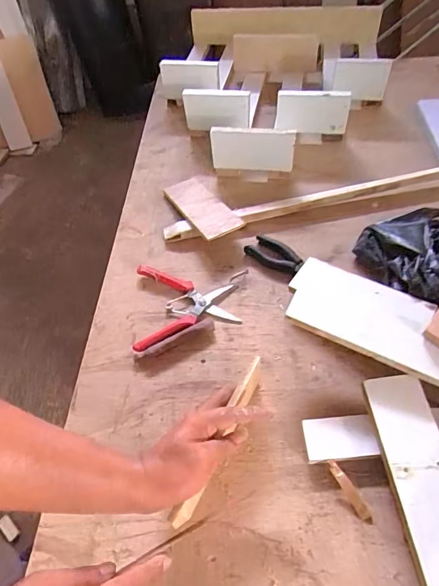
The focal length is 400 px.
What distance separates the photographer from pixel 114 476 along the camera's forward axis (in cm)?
36.6

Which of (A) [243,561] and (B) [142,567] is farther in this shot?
(A) [243,561]

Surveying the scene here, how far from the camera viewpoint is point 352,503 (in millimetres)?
441

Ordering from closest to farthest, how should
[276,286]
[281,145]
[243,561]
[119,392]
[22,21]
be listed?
1. [243,561]
2. [119,392]
3. [276,286]
4. [281,145]
5. [22,21]

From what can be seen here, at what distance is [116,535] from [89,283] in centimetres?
122.4

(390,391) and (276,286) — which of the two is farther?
(276,286)

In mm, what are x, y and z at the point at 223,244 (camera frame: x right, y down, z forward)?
(7, -82, 672)

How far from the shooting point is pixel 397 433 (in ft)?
1.465

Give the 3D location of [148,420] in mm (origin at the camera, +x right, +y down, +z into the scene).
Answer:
(-93, 166, 517)

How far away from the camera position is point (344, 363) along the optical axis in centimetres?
54.1

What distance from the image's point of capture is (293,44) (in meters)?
0.910

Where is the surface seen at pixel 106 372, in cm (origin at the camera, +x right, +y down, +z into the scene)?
(-15.7, 11.1, 55.7)

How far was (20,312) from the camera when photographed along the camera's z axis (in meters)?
1.471

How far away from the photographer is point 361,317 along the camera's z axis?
503 millimetres

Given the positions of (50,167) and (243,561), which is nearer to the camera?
(243,561)

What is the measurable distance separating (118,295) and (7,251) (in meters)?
1.256

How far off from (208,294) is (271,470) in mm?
265

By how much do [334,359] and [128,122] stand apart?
5.950 feet

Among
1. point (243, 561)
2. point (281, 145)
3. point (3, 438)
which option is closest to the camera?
point (3, 438)

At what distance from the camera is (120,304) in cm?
62.6

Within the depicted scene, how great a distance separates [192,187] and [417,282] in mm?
431

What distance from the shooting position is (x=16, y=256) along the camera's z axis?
1646mm

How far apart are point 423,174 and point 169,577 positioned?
71.7cm
